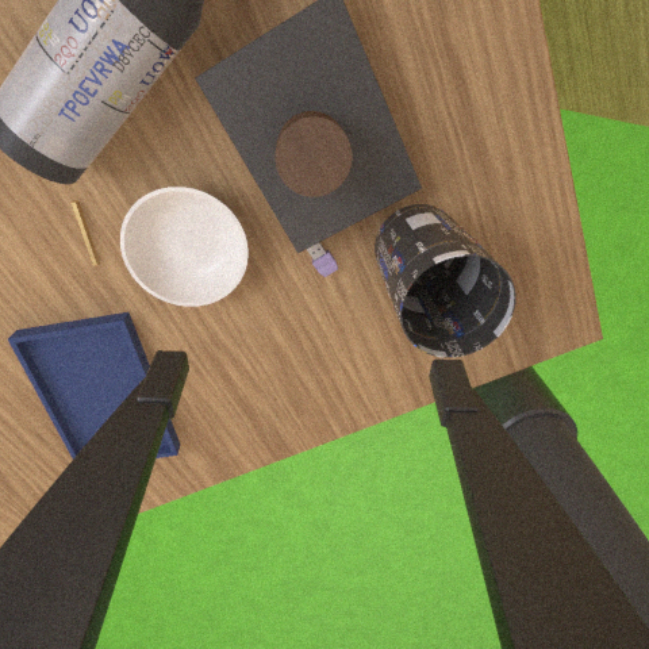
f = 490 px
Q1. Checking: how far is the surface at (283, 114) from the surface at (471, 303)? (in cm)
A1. 19.0 cm

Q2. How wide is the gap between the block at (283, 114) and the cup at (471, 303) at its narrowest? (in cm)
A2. 1.6 cm

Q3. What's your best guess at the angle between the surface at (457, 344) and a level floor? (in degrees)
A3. 90 deg

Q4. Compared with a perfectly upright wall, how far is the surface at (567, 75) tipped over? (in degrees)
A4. 0 deg

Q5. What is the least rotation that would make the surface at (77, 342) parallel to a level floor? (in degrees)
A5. 0 deg

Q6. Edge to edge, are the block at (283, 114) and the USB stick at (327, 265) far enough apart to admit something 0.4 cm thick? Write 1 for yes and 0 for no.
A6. 1

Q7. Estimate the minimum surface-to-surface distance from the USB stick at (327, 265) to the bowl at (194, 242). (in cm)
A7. 5.1 cm

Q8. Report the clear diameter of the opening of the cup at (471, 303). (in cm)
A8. 7.1 cm

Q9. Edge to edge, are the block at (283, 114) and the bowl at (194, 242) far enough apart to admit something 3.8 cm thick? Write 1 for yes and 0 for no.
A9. 0

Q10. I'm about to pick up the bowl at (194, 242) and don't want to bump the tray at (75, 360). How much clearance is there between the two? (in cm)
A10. 4.4 cm

